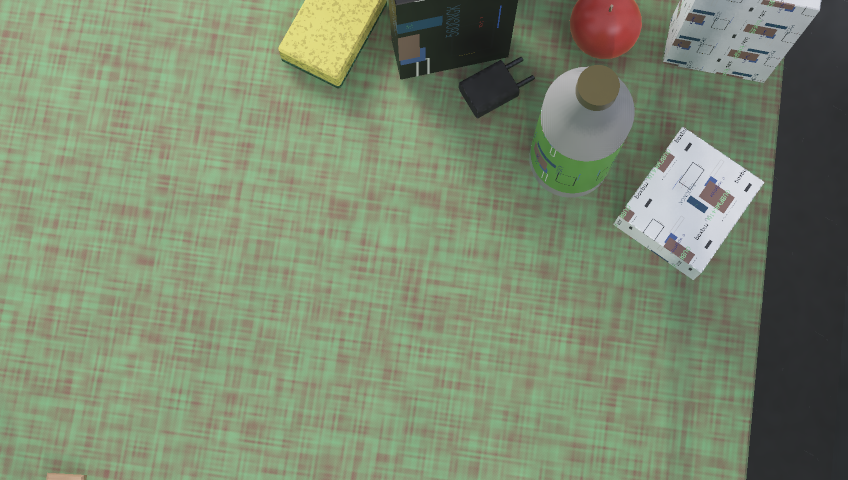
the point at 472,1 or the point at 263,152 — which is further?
the point at 263,152

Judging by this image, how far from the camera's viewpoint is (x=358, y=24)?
3.631 ft

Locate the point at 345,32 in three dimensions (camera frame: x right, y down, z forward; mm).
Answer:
(-66, -175, 1105)

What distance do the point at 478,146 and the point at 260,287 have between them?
0.718 ft

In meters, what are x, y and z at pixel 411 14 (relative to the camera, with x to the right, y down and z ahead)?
(-0.009, -0.169, 0.985)

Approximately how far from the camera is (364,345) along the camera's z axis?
107.9 cm

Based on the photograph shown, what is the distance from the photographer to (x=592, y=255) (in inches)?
43.07

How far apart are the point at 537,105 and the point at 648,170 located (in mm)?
109

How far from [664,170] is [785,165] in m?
1.076

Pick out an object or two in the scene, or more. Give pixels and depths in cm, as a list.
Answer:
- charger (491, 87): 110.3 cm

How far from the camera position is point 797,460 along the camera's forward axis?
1985mm

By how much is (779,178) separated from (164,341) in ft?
4.183

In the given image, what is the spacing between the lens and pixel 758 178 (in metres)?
1.072

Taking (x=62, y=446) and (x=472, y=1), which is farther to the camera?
(x=62, y=446)

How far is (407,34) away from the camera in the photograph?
1024mm

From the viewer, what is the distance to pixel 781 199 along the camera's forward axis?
2068 mm

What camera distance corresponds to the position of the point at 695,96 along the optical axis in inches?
44.18
